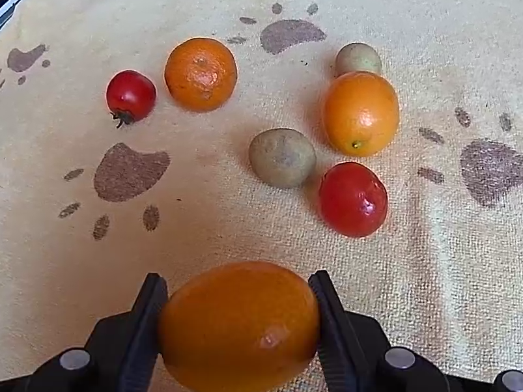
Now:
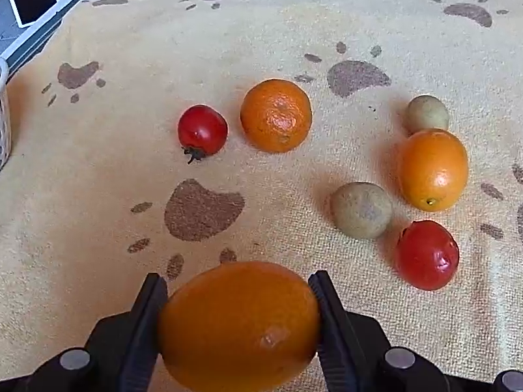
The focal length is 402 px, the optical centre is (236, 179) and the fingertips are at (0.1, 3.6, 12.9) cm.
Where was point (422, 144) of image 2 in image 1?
[344, 86]
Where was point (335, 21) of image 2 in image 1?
out of view
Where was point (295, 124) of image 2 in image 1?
[216, 78]
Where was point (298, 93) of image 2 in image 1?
[220, 49]
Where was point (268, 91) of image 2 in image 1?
[189, 49]
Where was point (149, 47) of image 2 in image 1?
[91, 26]
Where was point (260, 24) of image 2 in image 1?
out of view
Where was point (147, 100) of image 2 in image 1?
[86, 74]
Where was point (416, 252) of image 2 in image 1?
[337, 195]
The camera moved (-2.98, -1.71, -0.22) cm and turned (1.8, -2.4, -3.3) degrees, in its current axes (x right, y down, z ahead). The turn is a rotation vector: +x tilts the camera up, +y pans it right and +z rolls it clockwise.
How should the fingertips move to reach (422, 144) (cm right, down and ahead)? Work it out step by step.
In image 1: (344, 86)
Lens distortion: too large to triangulate
Depth by eye ≈ 17.5 cm
Right of the camera ≈ 8.8 cm
Down from the camera ≈ -1.7 cm
From the fingertips = (right, down, depth) − fingertips = (8.8, -1.7, 17.5) − (0.1, 3.6, 12.9) = (8.7, -5.3, 4.6) cm
Is that point where the fingertips would close? no
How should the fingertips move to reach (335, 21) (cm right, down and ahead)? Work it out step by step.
In image 1: out of view, so can't triangulate
Depth by eye ≈ 30.3 cm
Right of the camera ≈ 8.0 cm
Down from the camera ≈ -12.9 cm
From the fingertips = (right, down, depth) − fingertips = (8.0, -12.9, 30.3) − (0.1, 3.6, 12.9) = (7.9, -16.5, 17.4) cm
Is that point where the fingertips would close? no
